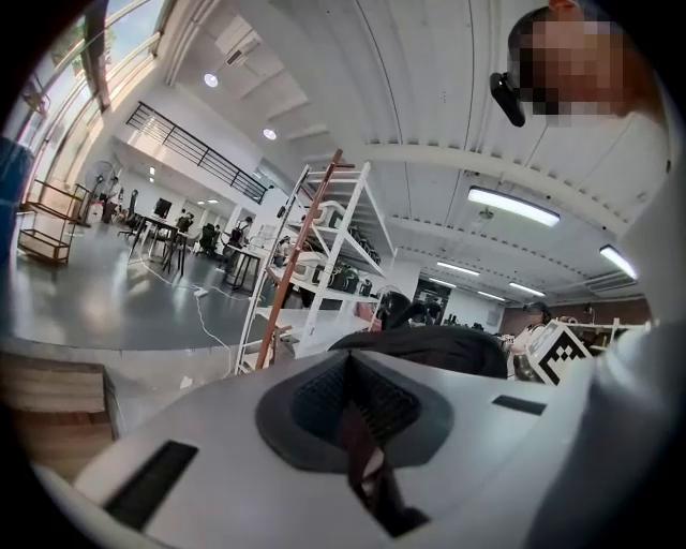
Tell me whether the spot at pixel [226, 187] is closer to the camera than the spot at pixel [390, 175].
No

Tell me whether the spot at pixel [451, 271] is closer to the camera than the spot at pixel [430, 153].
No

Tell me whether the spot at pixel [434, 184] is closer to the camera than the spot at pixel [200, 342].
No

